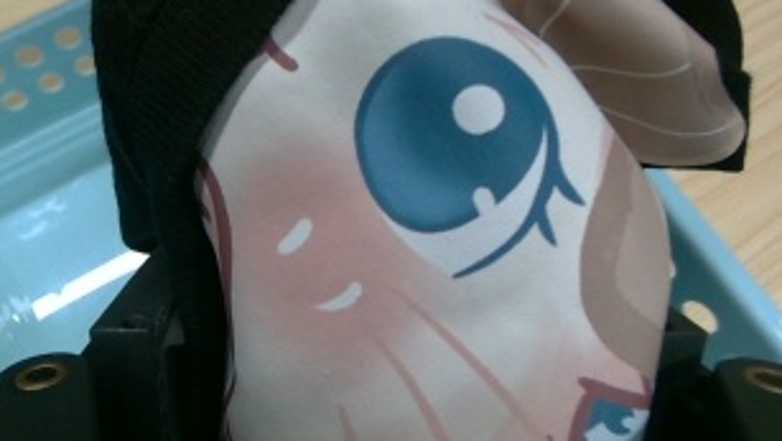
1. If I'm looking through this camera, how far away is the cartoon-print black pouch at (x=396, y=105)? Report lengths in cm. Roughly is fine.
Approx. 6 centimetres.
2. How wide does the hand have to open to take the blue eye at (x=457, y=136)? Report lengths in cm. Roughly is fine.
Approx. 2 centimetres.
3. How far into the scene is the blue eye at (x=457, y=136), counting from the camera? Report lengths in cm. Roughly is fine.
Approx. 6 centimetres.
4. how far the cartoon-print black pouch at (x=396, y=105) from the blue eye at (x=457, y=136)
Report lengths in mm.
Approx. 7 millimetres.
